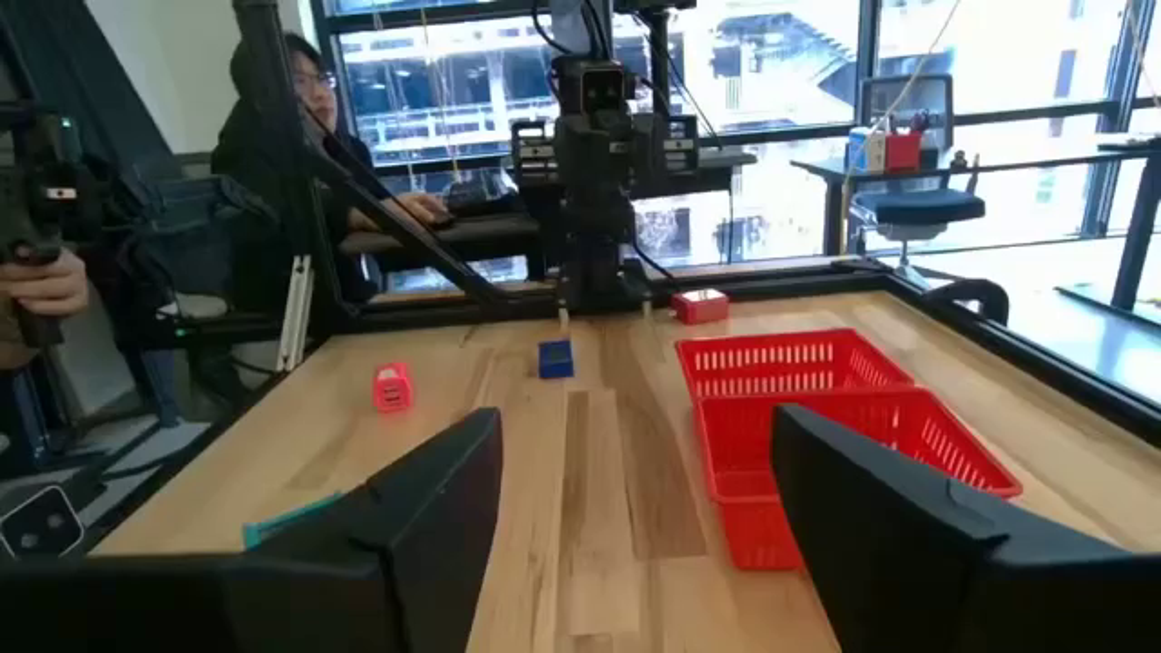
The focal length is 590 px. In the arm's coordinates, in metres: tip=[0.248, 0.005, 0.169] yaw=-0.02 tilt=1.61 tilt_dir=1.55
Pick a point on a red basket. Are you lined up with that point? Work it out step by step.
Red basket: pixel (780, 363)
Where the gripper would land if lowered vertically: below the picture
Error right in the picture ≈ 0.138 m
Error up in the picture ≈ 0.373 m
Picture right, in the arm's axes = (cos(yaw), sin(yaw)) = (cos(-0.02), sin(-0.02)) = (1.000, -0.020)
Picture up, in the arm's axes = (-sin(yaw), cos(yaw)) = (0.020, 1.000)
Move = error right × picture right + error up × picture up = 0.138 × (1.000, -0.020) + 0.373 × (0.020, 1.000) = (0.145, 0.370) m
New position = tip + move = (0.248, 0.005) + (0.145, 0.370) = (0.393, 0.375) m
Length of the move = √(0.145² + 0.370²) = 0.397 m
Lined up (within 0.02 m)? 0.397 ≥ 0.02, so no
